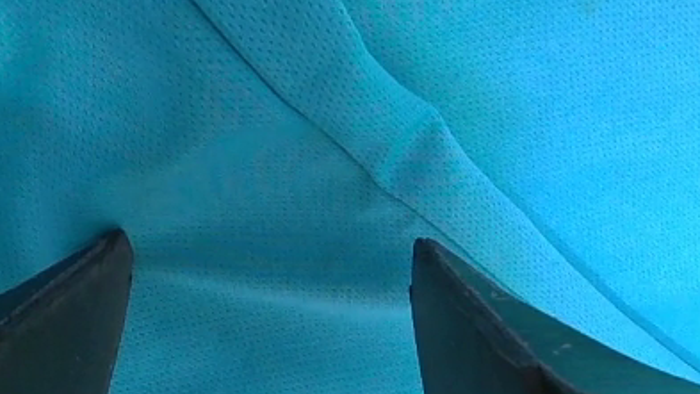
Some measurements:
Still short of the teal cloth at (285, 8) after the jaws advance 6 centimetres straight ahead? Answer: nope
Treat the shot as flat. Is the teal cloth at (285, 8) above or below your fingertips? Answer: above
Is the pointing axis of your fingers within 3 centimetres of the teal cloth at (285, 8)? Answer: nope
